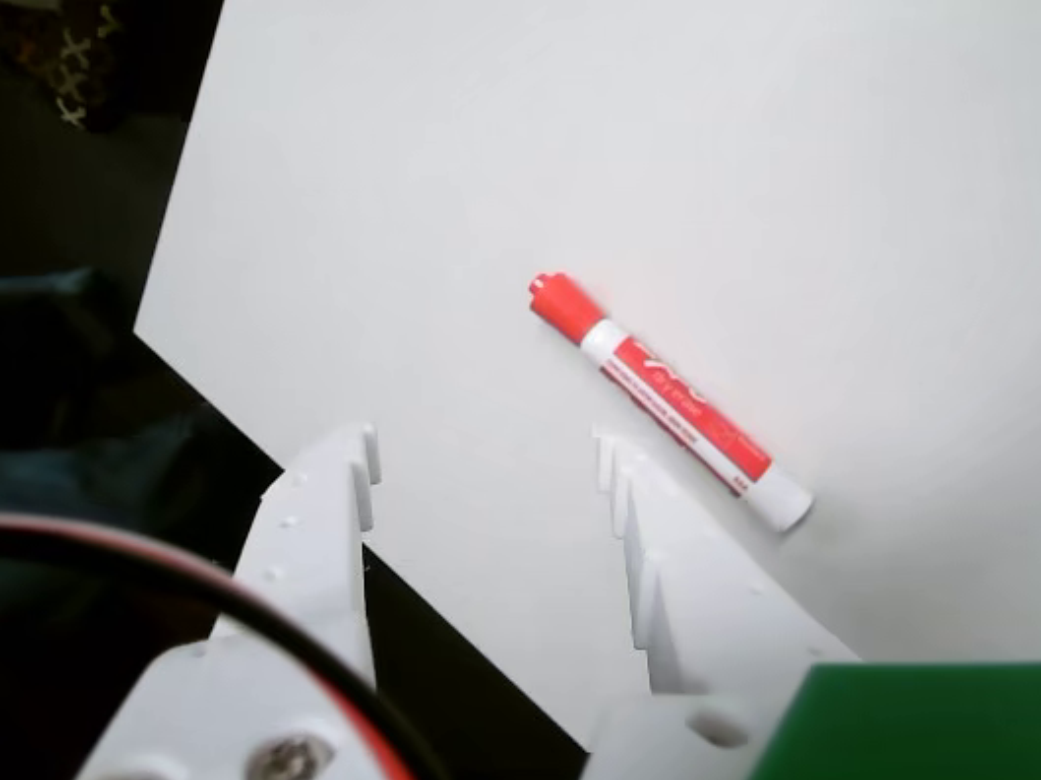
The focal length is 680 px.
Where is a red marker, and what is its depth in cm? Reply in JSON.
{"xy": [673, 402], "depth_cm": 23.2}
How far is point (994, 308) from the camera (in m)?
0.198
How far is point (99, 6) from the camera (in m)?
0.568
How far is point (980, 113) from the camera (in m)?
0.189
